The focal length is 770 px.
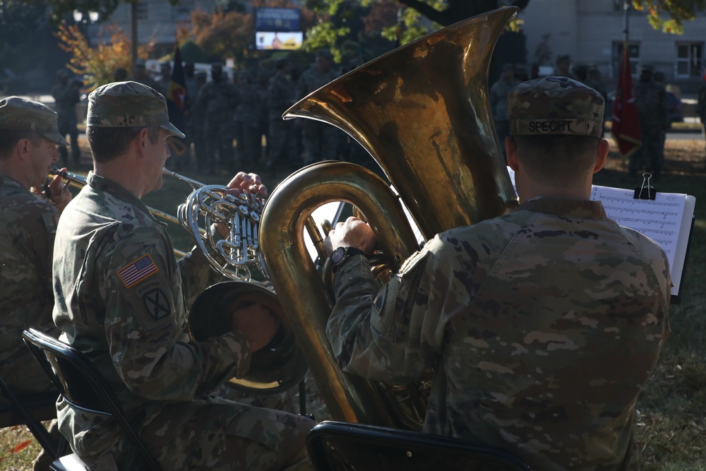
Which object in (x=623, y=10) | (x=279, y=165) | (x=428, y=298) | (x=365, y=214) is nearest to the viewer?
(x=428, y=298)

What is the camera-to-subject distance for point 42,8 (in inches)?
2000

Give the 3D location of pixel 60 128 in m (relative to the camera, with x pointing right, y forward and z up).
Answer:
(-5.62, 14.82, 2.06)

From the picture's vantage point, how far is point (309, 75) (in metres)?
13.4

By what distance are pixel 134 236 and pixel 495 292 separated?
106 cm

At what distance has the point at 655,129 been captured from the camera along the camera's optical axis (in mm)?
12672

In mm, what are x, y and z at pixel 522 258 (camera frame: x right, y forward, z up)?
(368, 1672, -49)

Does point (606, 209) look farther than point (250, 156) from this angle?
No

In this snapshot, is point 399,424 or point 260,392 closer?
point 399,424

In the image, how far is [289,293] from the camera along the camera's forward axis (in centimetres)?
222

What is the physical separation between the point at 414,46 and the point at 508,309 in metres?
0.79

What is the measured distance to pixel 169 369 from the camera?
85.0 inches

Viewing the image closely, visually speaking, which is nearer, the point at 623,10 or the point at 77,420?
the point at 77,420

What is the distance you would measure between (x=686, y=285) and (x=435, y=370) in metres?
4.84

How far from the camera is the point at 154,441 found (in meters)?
2.28

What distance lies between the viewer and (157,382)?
2.15m

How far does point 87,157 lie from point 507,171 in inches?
627

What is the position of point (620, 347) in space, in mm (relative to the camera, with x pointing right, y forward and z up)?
(592, 1705, -248)

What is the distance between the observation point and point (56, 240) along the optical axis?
2.45m

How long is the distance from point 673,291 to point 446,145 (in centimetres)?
92

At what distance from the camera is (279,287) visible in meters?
2.23

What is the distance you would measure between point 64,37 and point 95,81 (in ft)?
30.5

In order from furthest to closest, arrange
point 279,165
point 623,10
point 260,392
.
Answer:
point 623,10, point 279,165, point 260,392
